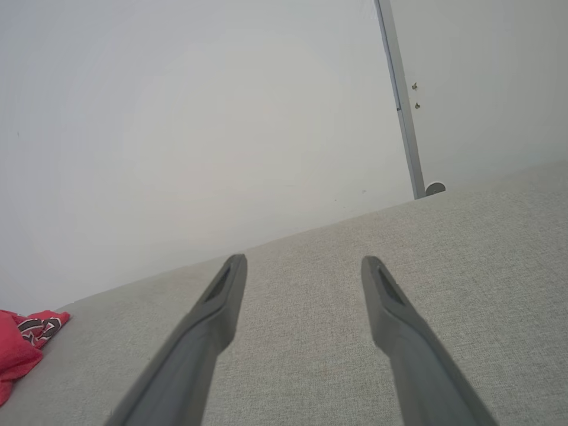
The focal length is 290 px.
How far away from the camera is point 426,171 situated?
66.9 centimetres

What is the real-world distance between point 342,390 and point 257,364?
0.082m

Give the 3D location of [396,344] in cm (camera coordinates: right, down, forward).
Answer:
(3.0, 3.5, 7.4)

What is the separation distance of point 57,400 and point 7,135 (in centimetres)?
63.4

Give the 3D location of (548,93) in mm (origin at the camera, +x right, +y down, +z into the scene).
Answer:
(541, -248, 566)

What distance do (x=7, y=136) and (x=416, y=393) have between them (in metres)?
0.911

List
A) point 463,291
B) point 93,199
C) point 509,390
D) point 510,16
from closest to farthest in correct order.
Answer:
point 509,390 → point 463,291 → point 510,16 → point 93,199

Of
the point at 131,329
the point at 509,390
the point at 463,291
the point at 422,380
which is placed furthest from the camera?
the point at 131,329

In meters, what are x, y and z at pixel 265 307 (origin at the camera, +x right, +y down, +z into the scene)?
(-0.020, 0.103, 0.310)

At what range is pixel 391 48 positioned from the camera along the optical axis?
20.99 inches

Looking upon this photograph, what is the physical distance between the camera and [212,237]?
72.9cm

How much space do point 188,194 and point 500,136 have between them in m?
0.709

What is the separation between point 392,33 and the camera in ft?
1.758

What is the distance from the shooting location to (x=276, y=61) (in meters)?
0.552

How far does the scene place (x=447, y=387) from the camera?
5.7 cm

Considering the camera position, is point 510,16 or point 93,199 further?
point 93,199

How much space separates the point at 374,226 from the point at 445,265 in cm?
12.6

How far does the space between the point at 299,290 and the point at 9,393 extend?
409 mm

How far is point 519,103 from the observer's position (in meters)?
0.582

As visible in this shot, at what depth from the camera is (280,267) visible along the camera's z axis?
376mm

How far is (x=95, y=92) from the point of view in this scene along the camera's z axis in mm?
610

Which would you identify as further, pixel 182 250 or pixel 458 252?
pixel 182 250

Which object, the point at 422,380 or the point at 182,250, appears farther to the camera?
the point at 182,250
